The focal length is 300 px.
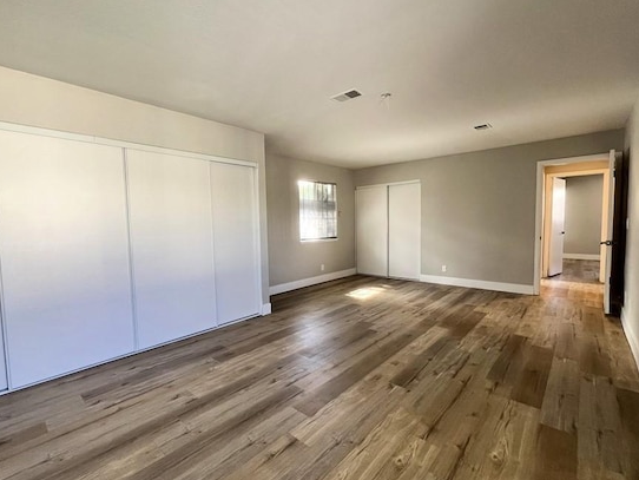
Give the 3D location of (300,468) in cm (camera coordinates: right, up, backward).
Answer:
(-11, -123, -161)

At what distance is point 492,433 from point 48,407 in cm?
310

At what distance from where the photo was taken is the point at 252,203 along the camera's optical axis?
4.17 metres

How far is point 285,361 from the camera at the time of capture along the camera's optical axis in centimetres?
285

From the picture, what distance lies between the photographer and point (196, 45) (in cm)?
210

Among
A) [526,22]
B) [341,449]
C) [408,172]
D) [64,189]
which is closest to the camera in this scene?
[341,449]

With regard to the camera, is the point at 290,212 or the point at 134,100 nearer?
the point at 134,100

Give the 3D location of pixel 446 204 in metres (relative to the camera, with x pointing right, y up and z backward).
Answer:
(2.43, 0.69, -6.10)

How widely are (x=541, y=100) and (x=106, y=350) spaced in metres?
5.18

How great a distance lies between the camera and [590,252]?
9.11 m

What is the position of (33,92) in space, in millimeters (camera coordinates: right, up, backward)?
(-2393, 1231, -2325)

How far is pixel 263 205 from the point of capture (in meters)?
4.27

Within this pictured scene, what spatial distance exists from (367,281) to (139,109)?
203 inches

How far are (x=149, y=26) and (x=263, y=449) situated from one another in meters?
2.73

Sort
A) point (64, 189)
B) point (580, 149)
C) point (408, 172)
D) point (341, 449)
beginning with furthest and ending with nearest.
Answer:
1. point (408, 172)
2. point (580, 149)
3. point (64, 189)
4. point (341, 449)

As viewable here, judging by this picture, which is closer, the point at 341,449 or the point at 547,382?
the point at 341,449

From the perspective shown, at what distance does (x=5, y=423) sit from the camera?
6.26 feet

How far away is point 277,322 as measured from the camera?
13.0ft

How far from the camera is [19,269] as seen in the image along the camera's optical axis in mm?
2283

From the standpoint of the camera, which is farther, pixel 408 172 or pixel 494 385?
pixel 408 172

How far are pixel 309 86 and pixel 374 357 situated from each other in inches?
104

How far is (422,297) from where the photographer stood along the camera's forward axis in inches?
204

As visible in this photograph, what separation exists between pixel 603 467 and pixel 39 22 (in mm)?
4123
